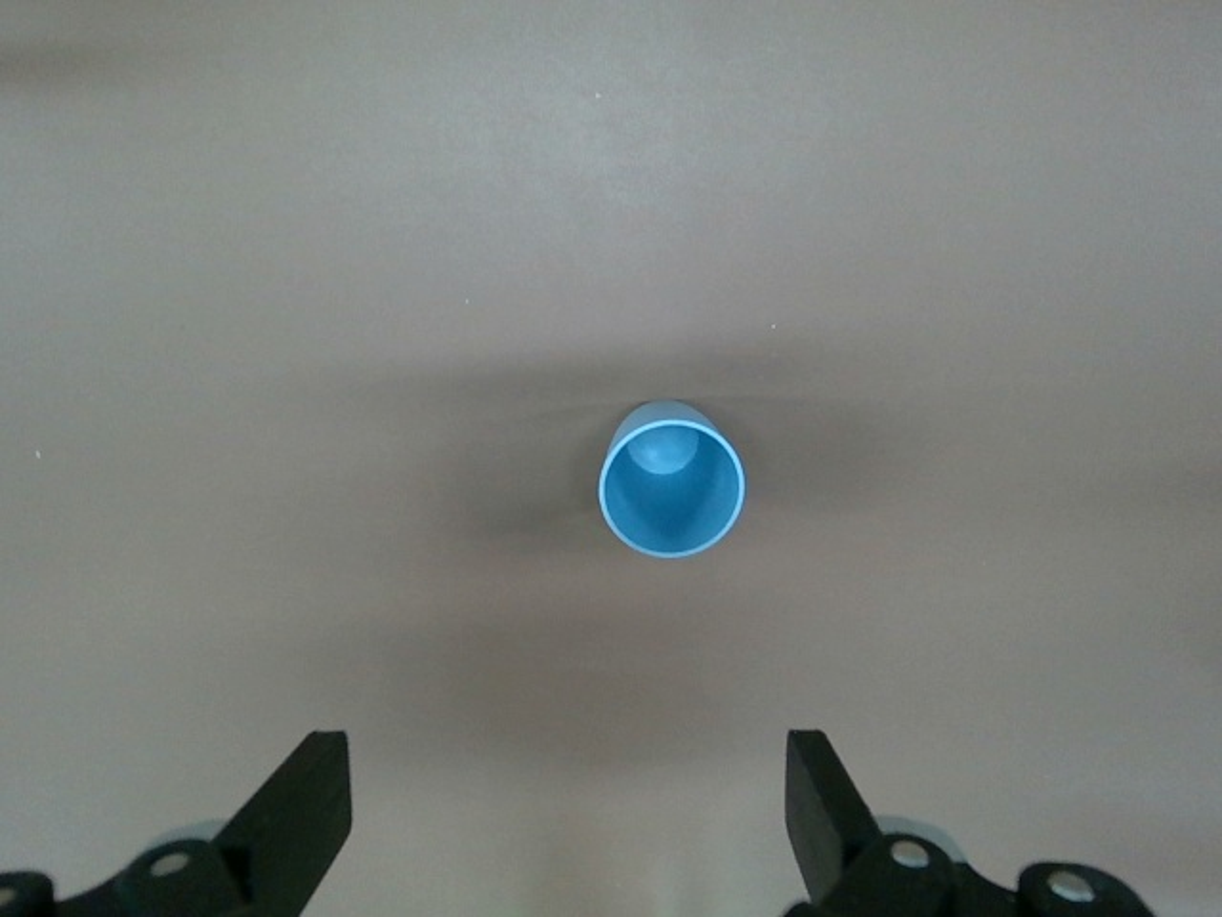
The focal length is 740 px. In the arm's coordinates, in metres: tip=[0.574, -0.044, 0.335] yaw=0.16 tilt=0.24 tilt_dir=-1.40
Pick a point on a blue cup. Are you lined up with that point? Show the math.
Blue cup: pixel (673, 482)
Where the gripper would land: (598, 393)
Offset right in the picture ~ 0.048 m
Offset up in the picture ~ -0.058 m
Picture right, in the arm's axes = (cos(yaw), sin(yaw)) = (cos(0.16), sin(0.16)) = (0.987, 0.159)
Picture up, in the arm's axes = (-sin(yaw), cos(yaw)) = (-0.159, 0.987)
Move = offset right * picture right + offset up * picture up = 0.048 * (0.987, 0.159) + (-0.058) * (-0.159, 0.987) = (0.057, -0.050) m
New position = tip + move = (0.574, -0.044) + (0.057, -0.050) = (0.631, -0.094) m
Length of the move = sqrt(0.057**2 + (-0.050)**2) = 0.076 m
Lined up (within 0.02 m)? 0.076 >= 0.02, so no
